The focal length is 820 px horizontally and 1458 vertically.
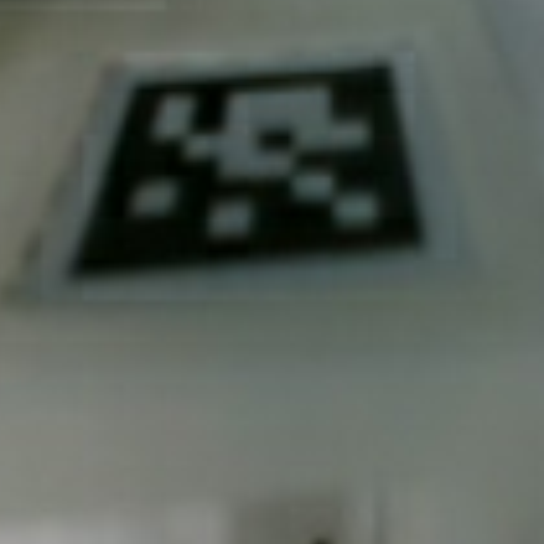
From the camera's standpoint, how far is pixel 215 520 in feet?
0.329

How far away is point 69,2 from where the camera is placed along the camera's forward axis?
0.084 metres

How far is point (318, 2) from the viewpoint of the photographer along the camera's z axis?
0.080 meters

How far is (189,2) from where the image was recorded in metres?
0.082

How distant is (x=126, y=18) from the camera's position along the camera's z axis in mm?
82

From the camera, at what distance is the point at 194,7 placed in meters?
0.082
